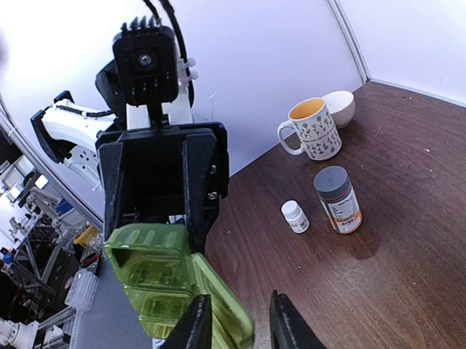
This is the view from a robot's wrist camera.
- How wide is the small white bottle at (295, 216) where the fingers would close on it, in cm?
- ~3.2 cm
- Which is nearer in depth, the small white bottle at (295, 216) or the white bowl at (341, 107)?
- The small white bottle
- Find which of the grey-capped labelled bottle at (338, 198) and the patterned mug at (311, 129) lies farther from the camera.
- The patterned mug
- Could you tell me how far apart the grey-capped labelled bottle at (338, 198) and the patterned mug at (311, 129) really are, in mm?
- ~206 mm
